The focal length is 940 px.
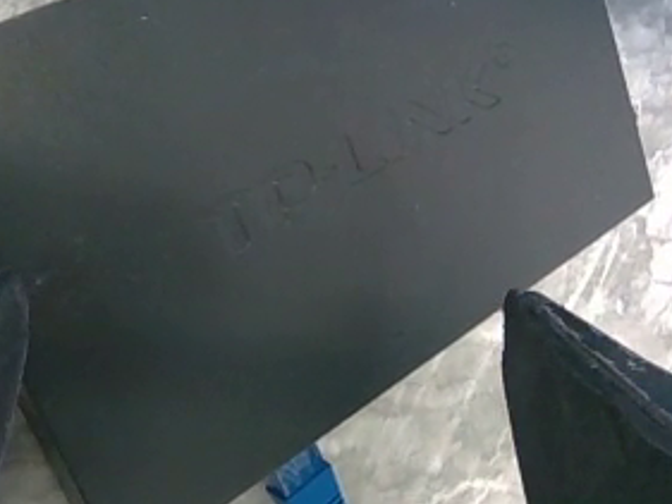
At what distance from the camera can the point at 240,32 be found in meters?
0.171

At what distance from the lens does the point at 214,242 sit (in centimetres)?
17.3

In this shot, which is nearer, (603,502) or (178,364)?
(603,502)

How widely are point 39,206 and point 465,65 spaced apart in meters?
0.097

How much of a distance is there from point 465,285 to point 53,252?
0.304 feet

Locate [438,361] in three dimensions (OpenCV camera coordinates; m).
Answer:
(0.026, 0.028, 0.242)

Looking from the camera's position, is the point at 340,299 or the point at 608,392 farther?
the point at 340,299

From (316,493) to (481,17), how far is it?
109 mm

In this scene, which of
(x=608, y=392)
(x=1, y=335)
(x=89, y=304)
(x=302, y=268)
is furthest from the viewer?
(x=302, y=268)

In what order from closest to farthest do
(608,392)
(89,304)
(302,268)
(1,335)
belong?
(608,392) → (1,335) → (89,304) → (302,268)

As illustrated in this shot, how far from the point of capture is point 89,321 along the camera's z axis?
162mm

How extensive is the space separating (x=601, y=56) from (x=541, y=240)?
47 millimetres

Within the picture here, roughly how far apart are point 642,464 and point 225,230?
0.099 m

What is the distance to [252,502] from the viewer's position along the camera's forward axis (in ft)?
0.708

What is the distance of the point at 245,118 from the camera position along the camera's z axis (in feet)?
0.570

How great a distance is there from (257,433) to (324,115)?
63mm

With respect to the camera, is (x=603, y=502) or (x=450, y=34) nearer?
(x=603, y=502)

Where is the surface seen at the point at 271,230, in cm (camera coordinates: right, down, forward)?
(-1.2, -0.4, 18.0)

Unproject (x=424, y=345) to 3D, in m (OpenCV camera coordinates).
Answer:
(0.019, 0.020, 0.205)

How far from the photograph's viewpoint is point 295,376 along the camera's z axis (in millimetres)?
187

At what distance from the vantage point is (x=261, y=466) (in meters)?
0.185

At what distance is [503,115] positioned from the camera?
0.209 m

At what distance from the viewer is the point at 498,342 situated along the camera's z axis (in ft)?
0.829
